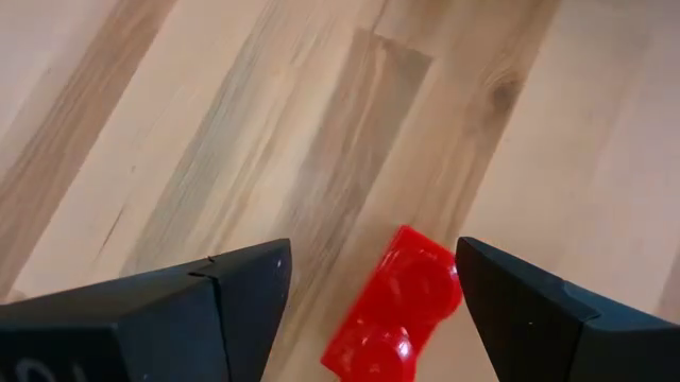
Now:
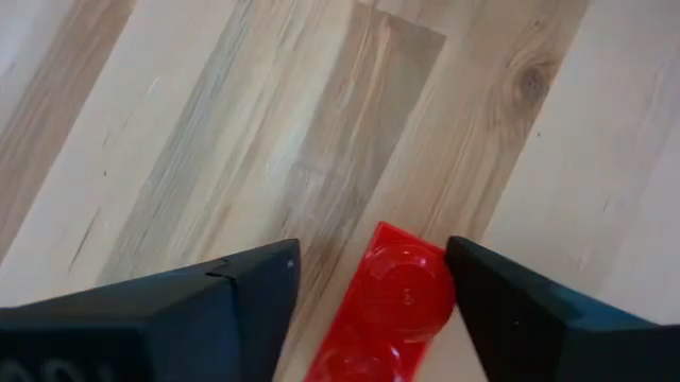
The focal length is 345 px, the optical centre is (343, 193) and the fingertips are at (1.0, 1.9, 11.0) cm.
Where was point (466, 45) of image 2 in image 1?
[449, 65]
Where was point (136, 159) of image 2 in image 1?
[163, 156]
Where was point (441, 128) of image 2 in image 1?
[429, 133]
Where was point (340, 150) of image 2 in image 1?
[344, 150]
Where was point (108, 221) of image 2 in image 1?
[136, 210]
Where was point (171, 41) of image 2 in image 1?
[195, 56]
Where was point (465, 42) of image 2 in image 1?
[448, 63]
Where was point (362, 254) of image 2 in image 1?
[363, 238]
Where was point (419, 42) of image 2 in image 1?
[409, 62]
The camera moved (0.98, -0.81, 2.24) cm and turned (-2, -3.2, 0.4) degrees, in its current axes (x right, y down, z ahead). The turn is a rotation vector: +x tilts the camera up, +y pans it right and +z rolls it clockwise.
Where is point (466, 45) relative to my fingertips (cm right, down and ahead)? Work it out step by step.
Same point in image 1: (449, 65)
Lens distortion: small
Without the rotation = (449, 65) rotated by (2, 3.2, -0.4) degrees = (471, 48)
Disparity in x = 471 - 466 = 5 px, too small to triangulate
Estimated depth ≈ 12.6 cm
Right of the camera = (x - centre x) * depth / focal length = (466 - 343) * 12.6 / 345 = 4.5 cm
Down from the camera = (y - centre y) * depth / focal length = (45 - 193) * 12.6 / 345 = -5.4 cm
Offset = (right, down, depth) - fingertips = (4.5, -5.4, 12.6) - (1.0, 1.9, 11.0) = (3.5, -7.3, 1.6) cm
Between the fingers? no
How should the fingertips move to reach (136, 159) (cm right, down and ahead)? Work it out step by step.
Same point in image 1: (163, 156)
Lens distortion: small
Without the rotation = (163, 156) rotated by (2, 3.2, -0.4) degrees = (186, 146)
Disparity in x = 186 - 136 = 50 px
Pixels from centre = 186 - 343 = -157 px
Depth = (focal length * move right - pixels from centre * move ahead) / disparity = (345 * 0.98 - (-157) * 2.24) / 50 = (338.1 - (-351.68)) / 50 = 689.78 / 50 = 13.8 cm
Right of the camera = (x - centre x) * depth / focal length = (136 - 343) * 13.8 / 345 = -8.3 cm
Down from the camera = (y - centre y) * depth / focal length = (159 - 193) * 13.8 / 345 = -1.4 cm
Offset = (right, down, depth) - fingertips = (-8.3, -1.4, 13.8) - (1.0, 1.9, 11.0) = (-9.3, -3.3, 2.8) cm
Between the fingers? no
